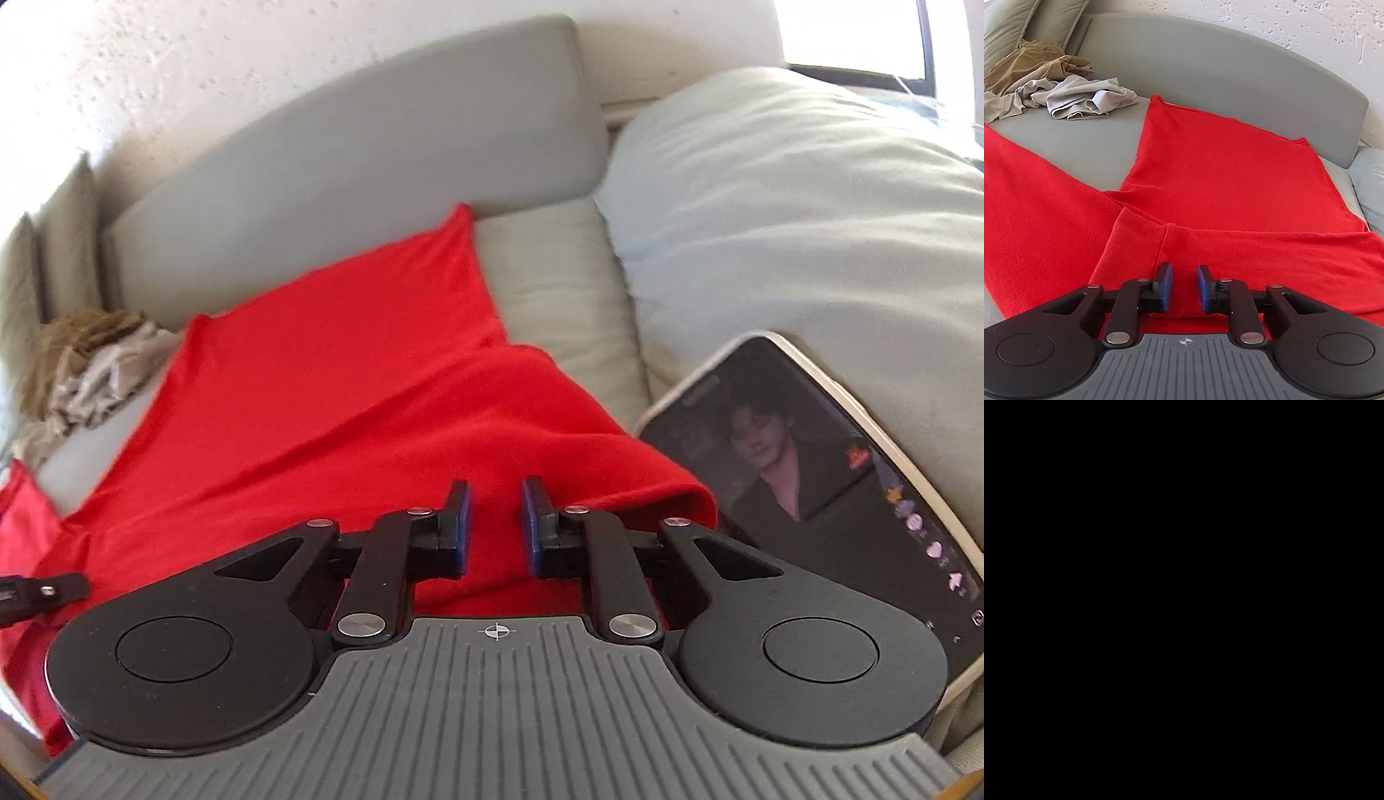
What is the Euclidean distance between the pale pillow seen at column 801, row 216 and the lit phone seen at column 825, row 486 in cm?
Answer: 15.2
What's the distance from my viewpoint to the pale pillow seen at column 801, row 216 in cm?
Answer: 19.1
Pixel column 530, row 41 or the lit phone seen at column 825, row 486, which one's closer?
Answer: lit phone seen at column 825, row 486
From the camera, how far is pixel column 741, row 437 in cm?
Answer: 15.2
Which sits closer to the camera, pixel column 810, row 146 or pixel column 427, row 170, in this frame?
Answer: pixel column 810, row 146
How far into the scene is pixel column 428, row 181, counting from the camera in cm?
Answer: 49.6
What's the depth to pixel column 380, row 175 in cm?
Answer: 50.1
